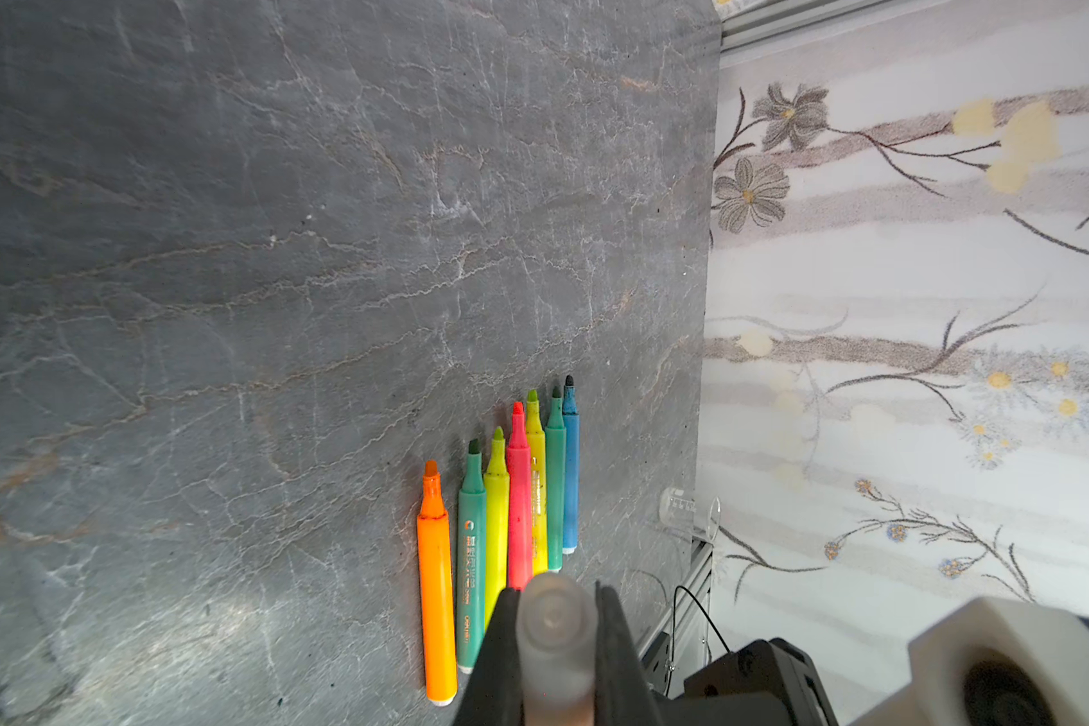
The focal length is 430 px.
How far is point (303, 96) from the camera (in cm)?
15.7
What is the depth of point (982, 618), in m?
0.09
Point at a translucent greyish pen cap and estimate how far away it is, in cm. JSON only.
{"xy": [555, 621], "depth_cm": 7.9}
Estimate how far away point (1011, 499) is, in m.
0.50
